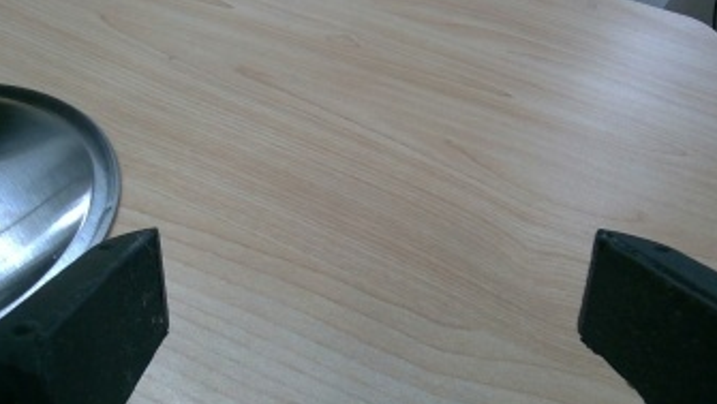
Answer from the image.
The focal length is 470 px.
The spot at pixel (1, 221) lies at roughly 162 mm from the camera.
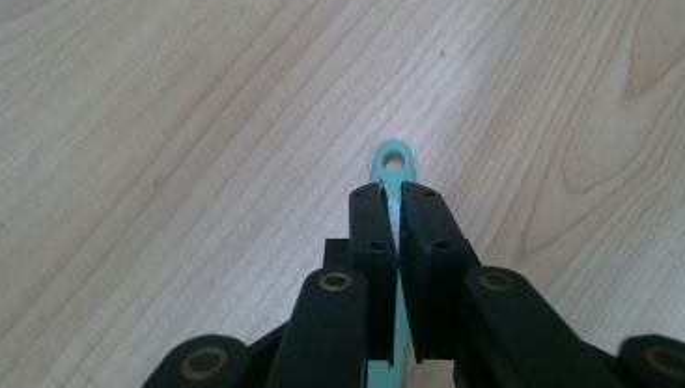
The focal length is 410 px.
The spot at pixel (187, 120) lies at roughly 162 mm from the camera.
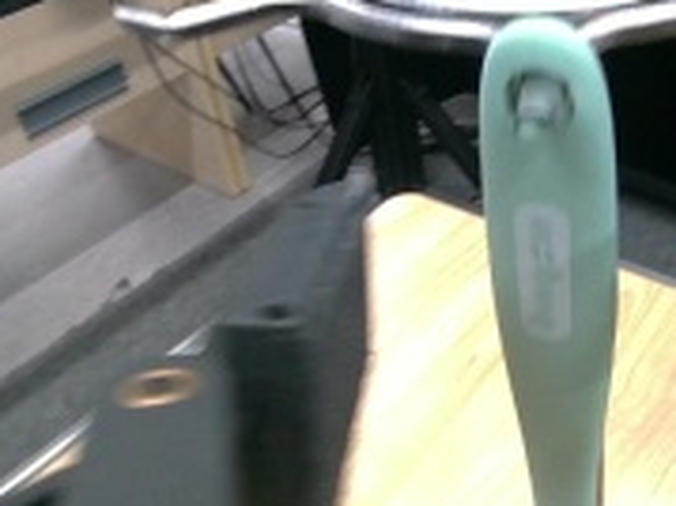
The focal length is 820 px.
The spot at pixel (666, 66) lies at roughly 1359 mm from the camera.
